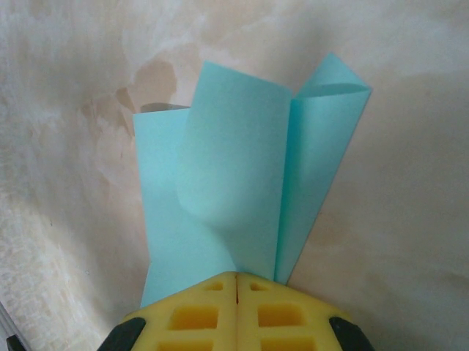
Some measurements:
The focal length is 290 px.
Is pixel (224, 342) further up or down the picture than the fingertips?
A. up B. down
B.
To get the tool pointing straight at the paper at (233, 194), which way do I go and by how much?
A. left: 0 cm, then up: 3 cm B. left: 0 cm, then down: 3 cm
A.
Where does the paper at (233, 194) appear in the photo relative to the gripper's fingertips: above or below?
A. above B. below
A.
